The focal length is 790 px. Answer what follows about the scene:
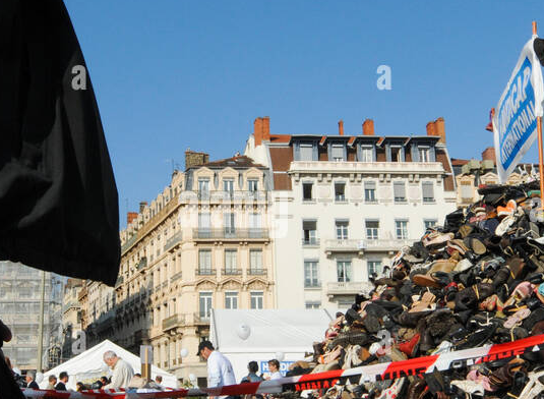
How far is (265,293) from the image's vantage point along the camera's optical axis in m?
60.8

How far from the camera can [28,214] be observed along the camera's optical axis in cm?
142

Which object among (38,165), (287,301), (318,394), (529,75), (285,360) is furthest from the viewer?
(287,301)

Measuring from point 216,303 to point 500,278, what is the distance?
52.4 m

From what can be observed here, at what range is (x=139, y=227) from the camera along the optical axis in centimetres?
7466

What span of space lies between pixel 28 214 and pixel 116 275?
32 cm

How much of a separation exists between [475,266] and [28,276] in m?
72.2

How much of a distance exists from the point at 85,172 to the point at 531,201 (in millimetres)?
10304

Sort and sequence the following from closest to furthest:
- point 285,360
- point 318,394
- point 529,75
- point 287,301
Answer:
point 318,394 < point 529,75 < point 285,360 < point 287,301

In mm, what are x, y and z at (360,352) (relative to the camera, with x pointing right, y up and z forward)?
(1022, -1782, 9101)

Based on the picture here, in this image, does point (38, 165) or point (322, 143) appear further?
point (322, 143)

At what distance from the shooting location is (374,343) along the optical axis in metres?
9.20

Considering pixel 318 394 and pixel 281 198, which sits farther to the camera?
pixel 281 198

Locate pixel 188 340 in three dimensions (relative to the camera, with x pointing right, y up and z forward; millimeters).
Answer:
(-6417, -10863, 59787)

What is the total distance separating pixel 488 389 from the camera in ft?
21.5

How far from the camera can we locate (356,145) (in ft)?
212

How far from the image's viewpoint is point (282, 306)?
60.1 metres

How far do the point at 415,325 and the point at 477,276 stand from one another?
3.38ft

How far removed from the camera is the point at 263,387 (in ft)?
25.3

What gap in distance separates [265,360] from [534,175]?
14040 millimetres

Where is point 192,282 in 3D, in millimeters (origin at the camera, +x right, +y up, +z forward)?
(-6113, -6420, 60143)

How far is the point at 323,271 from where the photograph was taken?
60712mm
